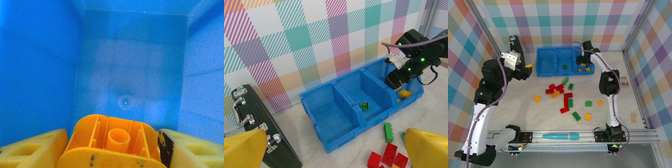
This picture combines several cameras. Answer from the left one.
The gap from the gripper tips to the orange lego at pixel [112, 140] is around 0.013 m.
